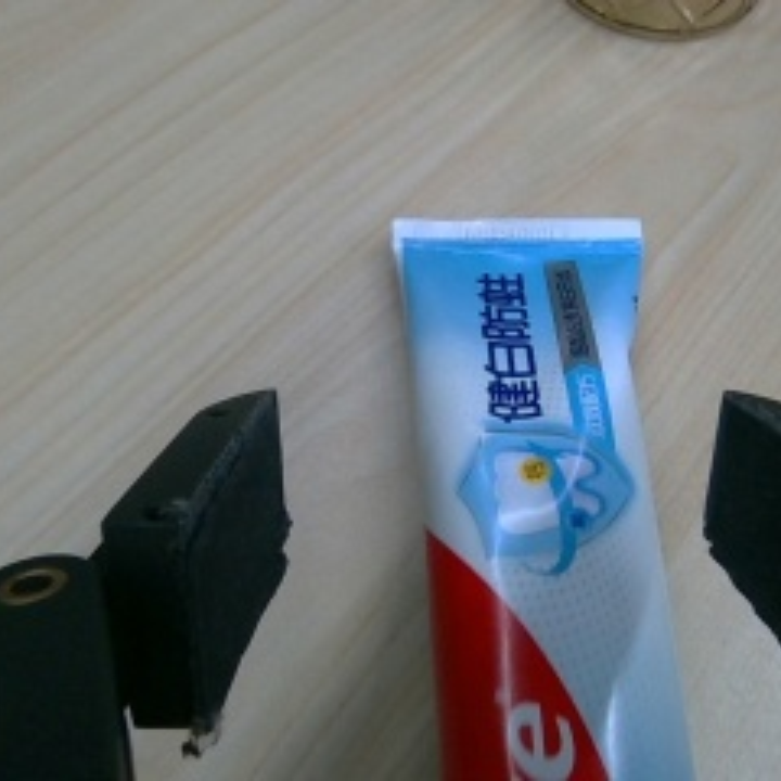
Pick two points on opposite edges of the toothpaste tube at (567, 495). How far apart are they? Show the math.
Actual size ≈ 4.0 cm
Endpoints: (432, 509), (649, 488)
Size in pixels = √((649 - 432)² + (509 - 488)²) = 218 px
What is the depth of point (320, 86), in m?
0.20
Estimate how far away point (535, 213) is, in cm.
18.2
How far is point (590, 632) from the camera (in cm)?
11.4
